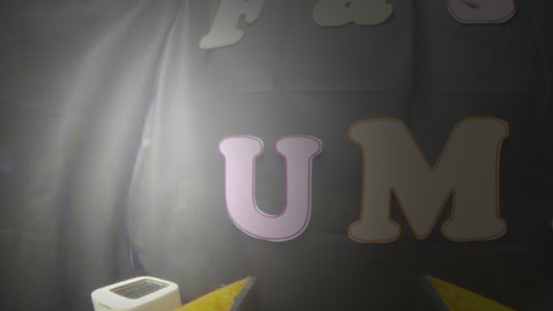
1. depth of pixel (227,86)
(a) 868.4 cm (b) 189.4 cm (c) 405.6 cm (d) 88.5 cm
d
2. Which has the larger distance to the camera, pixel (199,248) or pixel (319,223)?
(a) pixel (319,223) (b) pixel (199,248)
b
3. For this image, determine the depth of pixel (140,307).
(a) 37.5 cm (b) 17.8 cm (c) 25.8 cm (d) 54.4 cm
d
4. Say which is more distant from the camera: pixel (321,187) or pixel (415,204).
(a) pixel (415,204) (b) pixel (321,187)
b
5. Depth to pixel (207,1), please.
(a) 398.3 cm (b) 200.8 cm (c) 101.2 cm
c
